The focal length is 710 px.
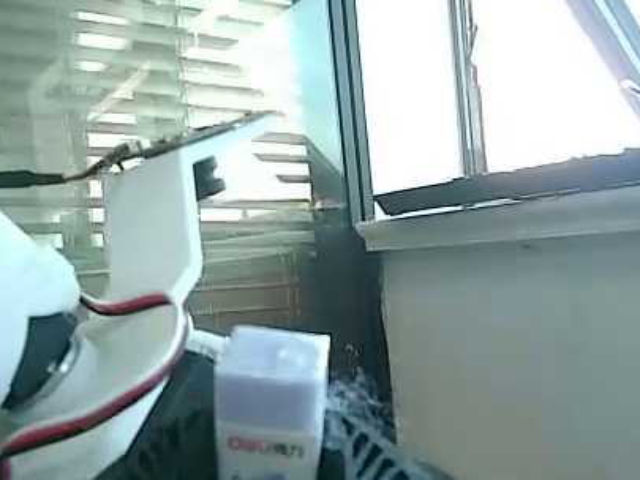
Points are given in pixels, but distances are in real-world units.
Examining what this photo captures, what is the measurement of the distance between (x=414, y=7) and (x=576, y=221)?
42.7cm

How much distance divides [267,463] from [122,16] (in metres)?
0.68

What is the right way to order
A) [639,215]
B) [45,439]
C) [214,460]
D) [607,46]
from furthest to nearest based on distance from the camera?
[607,46] → [639,215] → [45,439] → [214,460]

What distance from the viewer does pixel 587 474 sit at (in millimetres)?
580

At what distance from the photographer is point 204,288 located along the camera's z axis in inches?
28.86

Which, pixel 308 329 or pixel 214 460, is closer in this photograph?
pixel 214 460

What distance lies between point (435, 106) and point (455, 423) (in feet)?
1.26

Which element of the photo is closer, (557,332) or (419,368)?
(557,332)

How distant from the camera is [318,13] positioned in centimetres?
80.9

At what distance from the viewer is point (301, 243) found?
31.35 inches

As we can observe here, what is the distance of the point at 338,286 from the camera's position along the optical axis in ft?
2.62

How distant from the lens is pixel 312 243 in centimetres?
80.5

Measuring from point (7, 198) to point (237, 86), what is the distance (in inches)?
10.58

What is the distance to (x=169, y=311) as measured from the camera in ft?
0.51

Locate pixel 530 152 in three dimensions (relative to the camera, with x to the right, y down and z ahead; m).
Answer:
(0.279, -0.115, 0.961)

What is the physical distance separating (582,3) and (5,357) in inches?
39.94

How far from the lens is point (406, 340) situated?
0.77 metres

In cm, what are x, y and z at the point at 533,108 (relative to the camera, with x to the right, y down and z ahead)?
(28.3, -17.4, 96.7)

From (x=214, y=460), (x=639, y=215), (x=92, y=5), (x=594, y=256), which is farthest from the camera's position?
(x=92, y=5)

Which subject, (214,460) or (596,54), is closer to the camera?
(214,460)

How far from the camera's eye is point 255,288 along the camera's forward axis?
76.2 cm

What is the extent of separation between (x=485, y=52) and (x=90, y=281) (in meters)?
0.57

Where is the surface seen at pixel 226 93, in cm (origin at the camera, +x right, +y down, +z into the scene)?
(-10.0, -15.5, 77.1)
